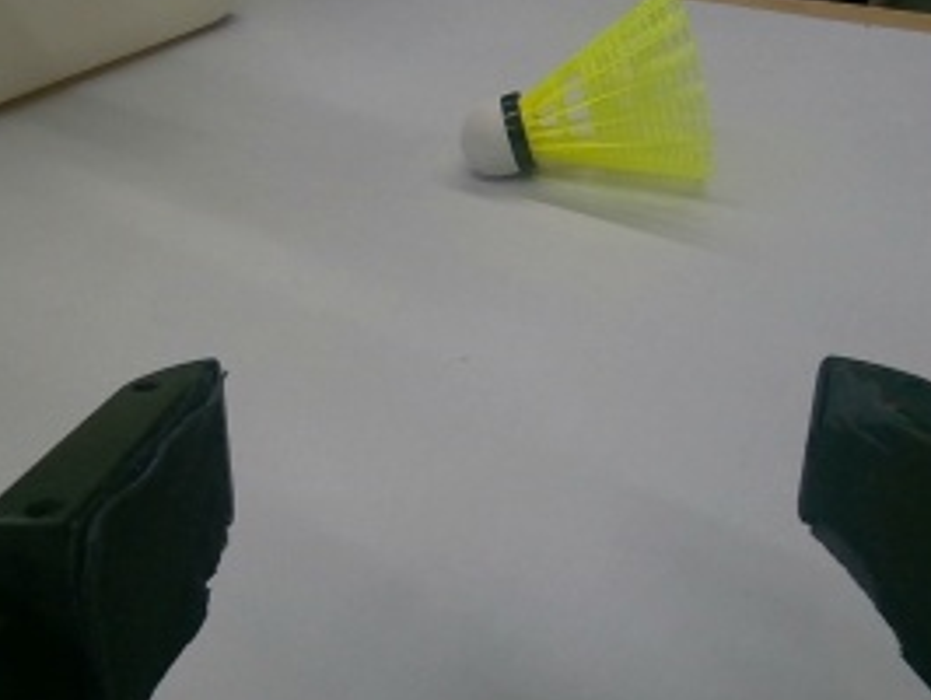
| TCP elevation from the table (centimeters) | 5.2 |
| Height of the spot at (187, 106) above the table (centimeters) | 0.0 |
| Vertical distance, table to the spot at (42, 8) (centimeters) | 3.7 |
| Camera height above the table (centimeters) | 13.2 |
